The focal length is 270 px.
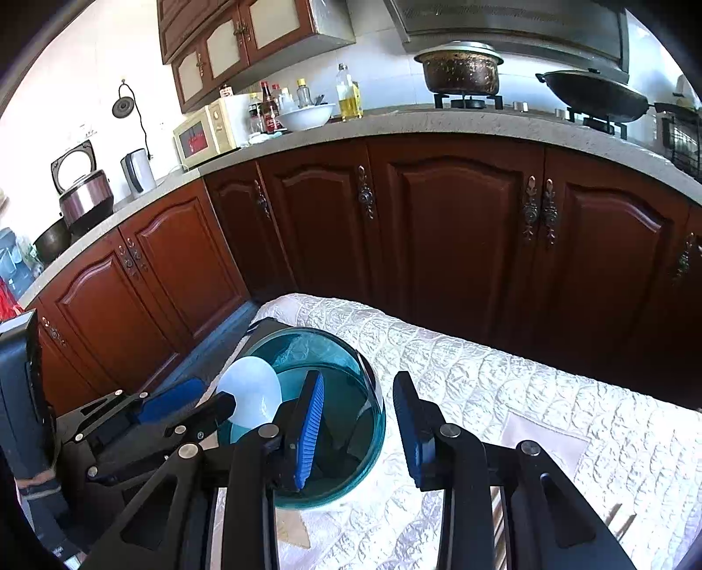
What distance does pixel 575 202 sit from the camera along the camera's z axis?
375 millimetres

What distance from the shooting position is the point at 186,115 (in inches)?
42.68

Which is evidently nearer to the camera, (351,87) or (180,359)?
(351,87)

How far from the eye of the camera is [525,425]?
20.8 cm

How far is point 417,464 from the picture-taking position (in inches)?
2.82

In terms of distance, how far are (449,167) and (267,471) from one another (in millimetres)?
601

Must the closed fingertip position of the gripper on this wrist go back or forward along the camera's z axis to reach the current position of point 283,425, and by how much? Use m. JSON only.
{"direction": "back", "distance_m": 0.044}

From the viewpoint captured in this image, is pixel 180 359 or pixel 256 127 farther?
pixel 180 359

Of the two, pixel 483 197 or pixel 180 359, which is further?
pixel 180 359

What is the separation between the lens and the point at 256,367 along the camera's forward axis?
0.192 meters

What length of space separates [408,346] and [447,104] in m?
0.751

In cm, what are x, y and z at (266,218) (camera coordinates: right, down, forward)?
(-31.0, -33.3, 88.6)

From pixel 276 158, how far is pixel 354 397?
76.1 cm

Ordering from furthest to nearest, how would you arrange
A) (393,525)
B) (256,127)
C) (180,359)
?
(180,359), (256,127), (393,525)

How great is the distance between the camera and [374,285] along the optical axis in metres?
0.837

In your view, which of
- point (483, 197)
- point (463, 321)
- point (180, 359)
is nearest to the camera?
point (483, 197)

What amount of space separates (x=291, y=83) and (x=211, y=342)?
137.5 centimetres

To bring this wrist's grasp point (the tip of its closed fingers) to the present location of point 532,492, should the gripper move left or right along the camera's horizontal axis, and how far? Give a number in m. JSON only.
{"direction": "right", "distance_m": 0.047}

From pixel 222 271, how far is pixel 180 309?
0.271 meters

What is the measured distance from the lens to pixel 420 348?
28.1cm

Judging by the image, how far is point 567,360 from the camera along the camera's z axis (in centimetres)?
59.8

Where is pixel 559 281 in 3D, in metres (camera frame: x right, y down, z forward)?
(0.481, -0.071, 0.497)

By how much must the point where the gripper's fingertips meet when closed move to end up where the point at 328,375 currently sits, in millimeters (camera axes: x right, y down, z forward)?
(-21, 13, 77)

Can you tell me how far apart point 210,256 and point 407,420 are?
1.219 metres

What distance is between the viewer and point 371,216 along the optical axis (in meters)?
0.680

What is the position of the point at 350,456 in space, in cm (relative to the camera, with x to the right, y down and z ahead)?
(-0.2, 9.4, 15.9)

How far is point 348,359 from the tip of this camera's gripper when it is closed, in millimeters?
59
